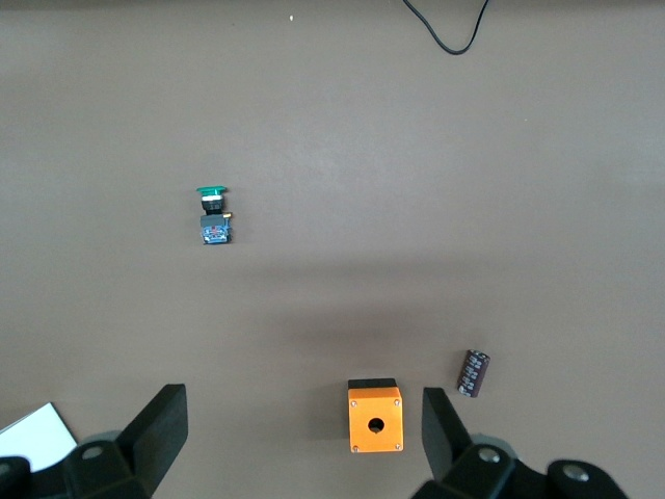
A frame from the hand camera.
At what distance from the camera does the spot at pixel (x=41, y=282) appear? Round it. Say it as you would aloud.
Answer:
twenty-three inches
Depth reading at the spot at pixel (x=241, y=20)? Round it. Say it as you would aloud.
Answer:
twenty-one inches
Where along the depth axis is the spot at pixel (x=160, y=221), counting from the camera? Round it. Say it as you would aloud.
Answer:
twenty-three inches
What's the depth of the spot at pixel (x=348, y=314) in this frame? Round it. Say it as you would aloud.
Answer:
twenty-three inches
Camera-to-spot at pixel (x=522, y=53) range? Round it. Say it as you would aloud.
Answer:
twenty-one inches
